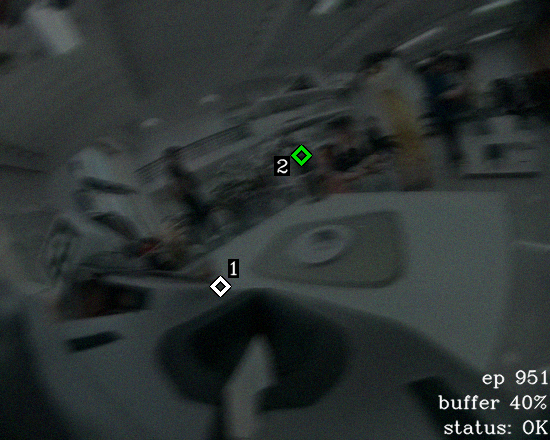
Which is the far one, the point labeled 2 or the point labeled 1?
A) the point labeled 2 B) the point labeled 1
A)

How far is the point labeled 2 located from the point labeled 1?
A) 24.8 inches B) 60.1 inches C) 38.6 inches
A)

